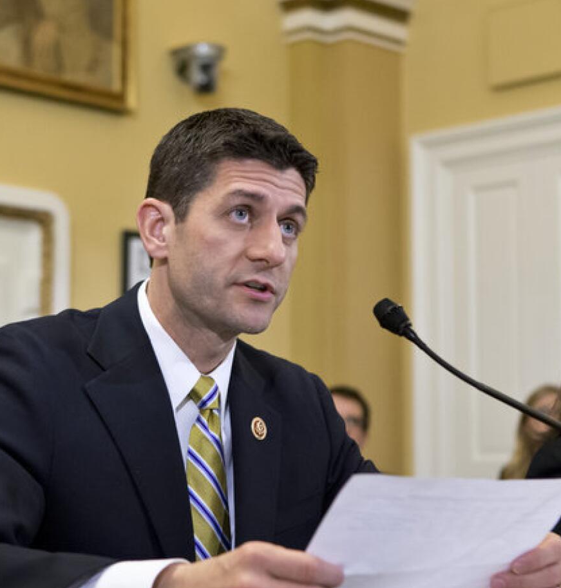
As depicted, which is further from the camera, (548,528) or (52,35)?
(52,35)

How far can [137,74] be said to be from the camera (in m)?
5.97

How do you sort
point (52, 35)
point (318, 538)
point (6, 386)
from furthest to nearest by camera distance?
point (52, 35) → point (6, 386) → point (318, 538)

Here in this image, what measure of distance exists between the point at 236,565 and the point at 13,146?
4.39 metres

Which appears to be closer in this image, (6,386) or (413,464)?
(6,386)

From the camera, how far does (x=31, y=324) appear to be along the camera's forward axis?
2059mm

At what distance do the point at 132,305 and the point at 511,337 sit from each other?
4.30 meters

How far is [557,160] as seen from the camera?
242 inches

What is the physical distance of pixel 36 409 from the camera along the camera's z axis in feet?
6.25

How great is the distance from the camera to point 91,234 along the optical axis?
5741 millimetres

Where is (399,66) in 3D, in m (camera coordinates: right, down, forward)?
(0.58, -1.11, 6.73)

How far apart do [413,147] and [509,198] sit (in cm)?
57

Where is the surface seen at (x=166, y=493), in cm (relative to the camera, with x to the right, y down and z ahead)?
(-16, 28, 194)

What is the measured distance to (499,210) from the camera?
6.37m

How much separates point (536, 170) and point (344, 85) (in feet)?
3.19

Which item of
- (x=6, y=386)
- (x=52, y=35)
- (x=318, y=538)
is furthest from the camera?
(x=52, y=35)

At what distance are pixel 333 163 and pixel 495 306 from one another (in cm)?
101

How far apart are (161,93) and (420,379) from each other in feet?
5.94

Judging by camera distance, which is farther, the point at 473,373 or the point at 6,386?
the point at 473,373

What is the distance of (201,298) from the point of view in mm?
2075

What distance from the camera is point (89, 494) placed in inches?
75.6

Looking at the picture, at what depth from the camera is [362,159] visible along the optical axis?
21.4 ft

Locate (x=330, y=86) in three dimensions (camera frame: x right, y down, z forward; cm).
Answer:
(23, -97, 651)
